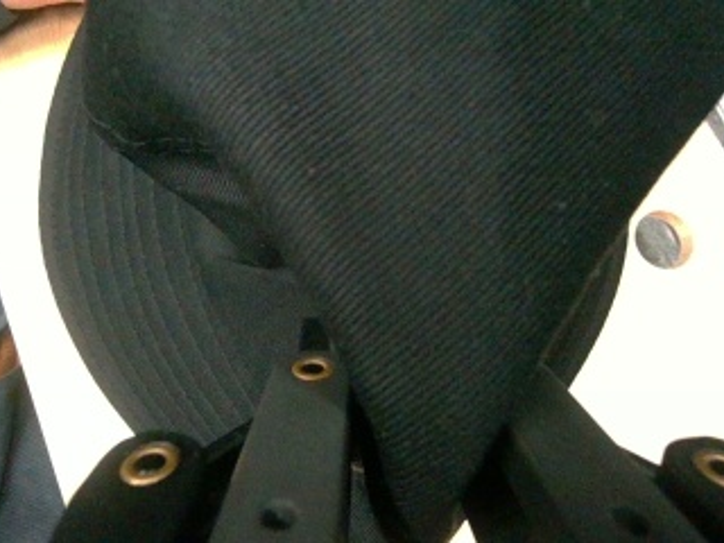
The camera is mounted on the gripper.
Q1. How far is the round metal fitting at [666, 238] from where the picture was taken?
A1. 41.1 centimeters

Q2. What distance separates the round metal fitting at [666, 238] from pixel [326, 433]?
A2. 42.9 centimeters

Q3. What depth does the camera see pixel [707, 455] at?
A3. 6.3 centimeters

Q4. Check whether the distance from the camera to pixel [716, 473] is below 3 centimeters. Write 1 for yes and 0 for no.
A4. 0

Q5. Order pixel [326, 433] and pixel [12, 229] by distance to the camera: which is closest?
A5. pixel [326, 433]

Q6. I'd like the distance from the camera to pixel [614, 358].
A6. 39.3 centimeters

